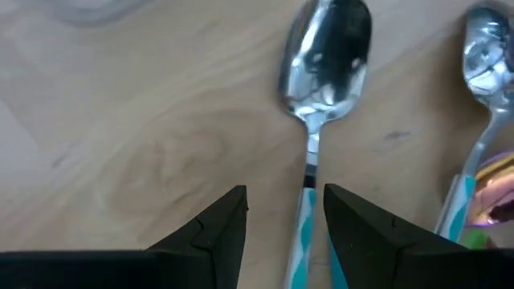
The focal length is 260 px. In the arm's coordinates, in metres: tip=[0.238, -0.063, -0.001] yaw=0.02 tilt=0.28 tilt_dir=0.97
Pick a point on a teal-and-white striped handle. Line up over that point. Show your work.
Teal-and-white striped handle: at (303, 233)
Where the gripper would land: (277, 185)
Gap right in the picture ~ 0.011 m
Gap up in the picture ~ -0.020 m
Picture right, in the arm's axes = (cos(yaw), sin(yaw)) = (cos(0.02), sin(0.02)) = (1.000, 0.020)
Picture up, in the arm's axes = (-sin(yaw), cos(yaw)) = (-0.020, 1.000)
Move = gap right * picture right + gap up * picture up = 0.011 * (1.000, 0.020) + (-0.020) * (-0.020, 1.000) = (0.011, -0.020) m
New position = tip + move = (0.238, -0.063) + (0.011, -0.020) = (0.249, -0.083) m
Length of the move = sqrt(0.011**2 + (-0.020)**2) = 0.023 m
Lined up before moving (within 0.02 m)? 0.023 >= 0.02, so no
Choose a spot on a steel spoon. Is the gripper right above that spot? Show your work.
Steel spoon: at (326, 55)
Where the gripper would land: (277, 185)
Gap right in the picture ~ 0.018 m
Gap up in the picture ~ 0.057 m
Picture right, in the arm's axes = (cos(yaw), sin(yaw)) = (cos(0.02), sin(0.02)) = (1.000, 0.020)
Picture up, in the arm's axes = (-sin(yaw), cos(yaw)) = (-0.020, 1.000)
Move = gap right * picture right + gap up * picture up = 0.018 * (1.000, 0.020) + 0.057 * (-0.020, 1.000) = (0.017, 0.057) m
New position = tip + move = (0.238, -0.063) + (0.017, 0.057) = (0.255, -0.006) m
Length of the move = sqrt(0.017**2 + 0.057**2) = 0.059 m
Lined up (within 0.02 m)? 0.059 >= 0.02, so no
